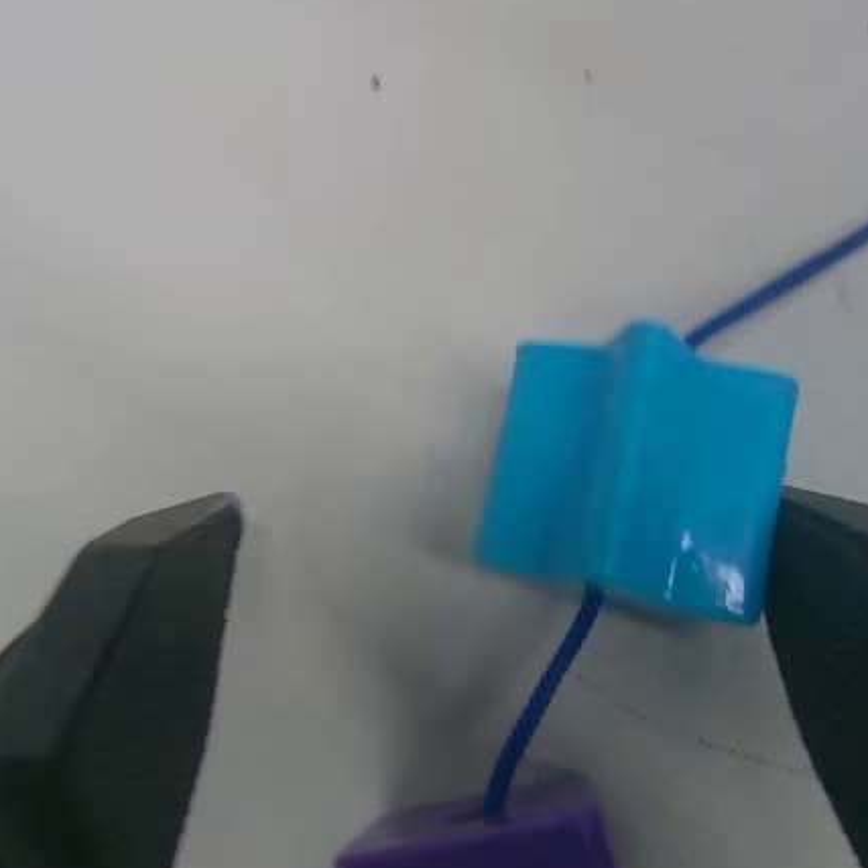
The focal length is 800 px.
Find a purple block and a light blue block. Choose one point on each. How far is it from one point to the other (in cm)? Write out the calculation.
Purple block: at (476, 866), depth ≈ 8.2 cm
Light blue block: at (637, 474), depth ≈ 8.5 cm
Gap across the image ≈ 4.4 cm
Depth gap = 8.5 − 8.2 = 0.3 cm
Straight-line distance = √(gap across the image² + depth gap²) = √(4.4² + 0.3²) = 4.4 cm
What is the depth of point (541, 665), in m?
0.10
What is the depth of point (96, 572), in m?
0.07
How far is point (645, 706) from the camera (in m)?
0.10
